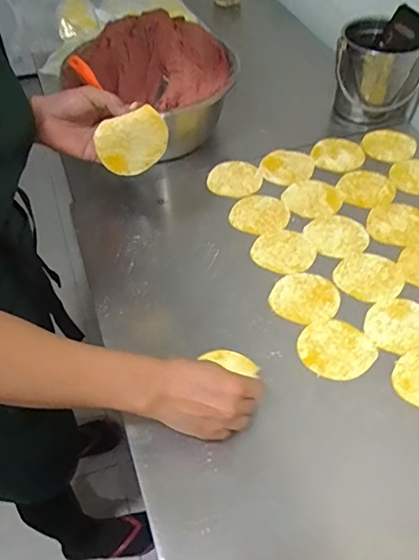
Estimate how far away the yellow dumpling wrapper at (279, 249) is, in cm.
70.6
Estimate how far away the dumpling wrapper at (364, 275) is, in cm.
67.2
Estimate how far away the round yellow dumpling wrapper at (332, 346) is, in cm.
60.2
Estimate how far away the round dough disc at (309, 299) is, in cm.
65.4
